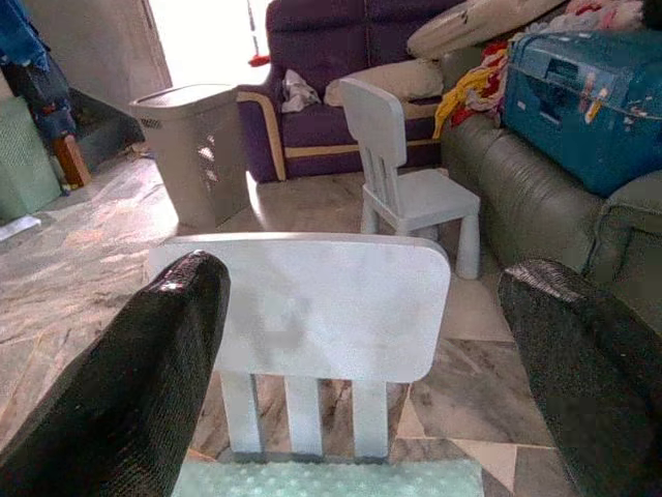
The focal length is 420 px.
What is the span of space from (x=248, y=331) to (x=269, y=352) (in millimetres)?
37

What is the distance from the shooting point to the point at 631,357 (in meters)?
0.064

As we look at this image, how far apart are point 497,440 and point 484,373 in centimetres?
17.8

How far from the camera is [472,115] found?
56.70 inches

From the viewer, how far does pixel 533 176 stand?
1020mm

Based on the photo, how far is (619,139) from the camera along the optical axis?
77.8 centimetres

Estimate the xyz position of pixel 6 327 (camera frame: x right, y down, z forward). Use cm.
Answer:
(-106.3, 26.7, 134.8)

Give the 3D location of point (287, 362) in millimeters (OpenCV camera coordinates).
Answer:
(-58, 147, 522)

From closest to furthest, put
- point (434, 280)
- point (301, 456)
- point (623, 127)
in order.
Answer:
point (434, 280)
point (301, 456)
point (623, 127)

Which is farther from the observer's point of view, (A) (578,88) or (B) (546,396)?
(A) (578,88)

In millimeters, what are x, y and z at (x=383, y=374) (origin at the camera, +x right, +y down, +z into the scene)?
(60, 155, 503)

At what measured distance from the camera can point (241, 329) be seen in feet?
1.693

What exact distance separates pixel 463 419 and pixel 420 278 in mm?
645

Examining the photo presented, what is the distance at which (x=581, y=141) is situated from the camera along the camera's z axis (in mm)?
883

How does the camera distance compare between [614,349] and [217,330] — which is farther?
[217,330]

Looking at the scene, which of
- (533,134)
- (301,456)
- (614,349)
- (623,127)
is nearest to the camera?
(614,349)

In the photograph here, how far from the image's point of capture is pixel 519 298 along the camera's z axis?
9.3cm

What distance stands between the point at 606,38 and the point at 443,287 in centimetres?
90.0

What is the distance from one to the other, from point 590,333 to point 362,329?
0.425m

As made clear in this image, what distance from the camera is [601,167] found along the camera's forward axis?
2.706 feet

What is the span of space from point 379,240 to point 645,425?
0.400 meters

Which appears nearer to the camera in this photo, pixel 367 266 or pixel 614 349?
pixel 614 349

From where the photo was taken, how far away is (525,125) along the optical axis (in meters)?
1.119
